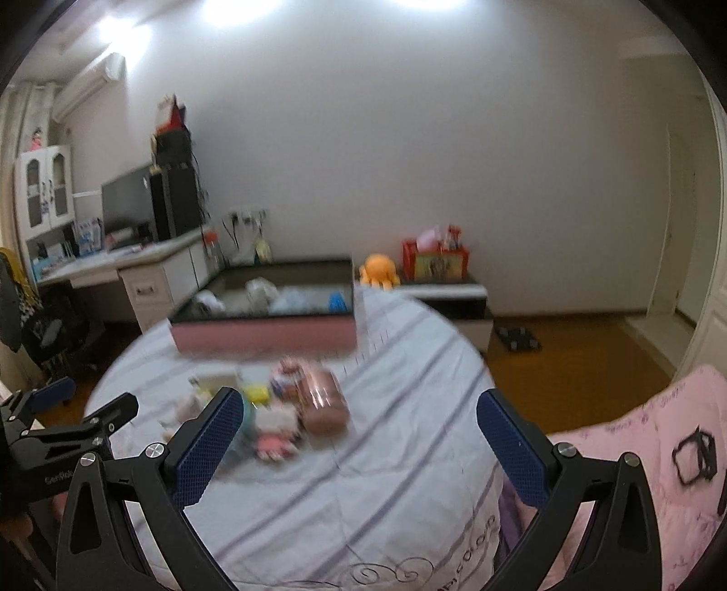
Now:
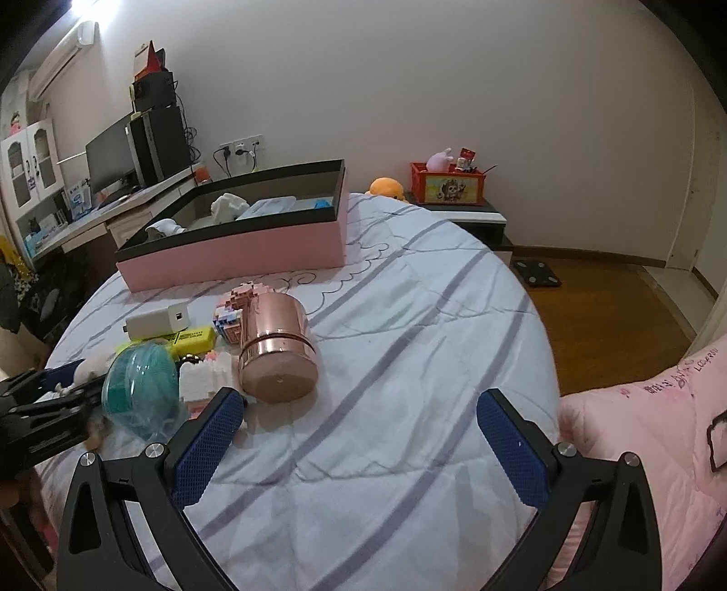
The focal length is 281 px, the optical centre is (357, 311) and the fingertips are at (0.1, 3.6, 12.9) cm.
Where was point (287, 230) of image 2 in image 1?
[319, 323]
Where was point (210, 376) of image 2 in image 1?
[283, 417]
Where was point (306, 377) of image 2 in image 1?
[343, 419]
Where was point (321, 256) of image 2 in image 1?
[341, 341]
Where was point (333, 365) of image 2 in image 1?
[355, 413]
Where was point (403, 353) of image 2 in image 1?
[399, 406]
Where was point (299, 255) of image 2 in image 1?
[325, 339]
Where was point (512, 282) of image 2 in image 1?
[473, 358]
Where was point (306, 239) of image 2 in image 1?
[332, 330]
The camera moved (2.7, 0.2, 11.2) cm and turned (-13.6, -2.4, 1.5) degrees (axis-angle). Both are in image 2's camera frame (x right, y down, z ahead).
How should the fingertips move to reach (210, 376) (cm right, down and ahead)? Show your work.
Same point in image 1: (283, 417)
Lens distortion: too large to triangulate
Depth ≈ 13.5 cm
Right of the camera ≈ -8.0 cm
Down from the camera ≈ 3.5 cm
Offset = (right, down, depth) - fingertips = (-8.0, 3.5, 13.5) - (0.1, 3.6, 12.9) = (-8.1, -0.1, 0.6) cm
If I closed now, would that point be between the fingertips? no
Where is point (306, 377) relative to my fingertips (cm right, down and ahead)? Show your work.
Same point in image 1: (343, 419)
Lens distortion: small
Without the rotation = (343, 419) rotated by (13.6, 2.4, -1.5) degrees = (357, 348)
Parallax in x = 357 - 306 = 51 px
Pixels from centre = 357 - 357 = 0 px
Depth = (focal length * move right - pixels from centre * move ahead) / parallax = (281 * 2.7 - 0 * 11.2) / 51 = (758.7 - 0) / 51 = 758.7 / 51 = 14.9 cm
Right of the camera = (x - centre x) * depth / focal length = (306 - 357) * 14.9 / 281 = -2.7 cm
Down from the camera = (y - centre y) * depth / focal length = (377 - 311) * 14.9 / 281 = 3.5 cm
Offset = (right, down, depth) - fingertips = (-2.7, 3.5, 14.9) - (0.1, 3.6, 12.9) = (-2.8, -0.1, 2.0) cm
If I closed now, would that point be between the fingertips? no
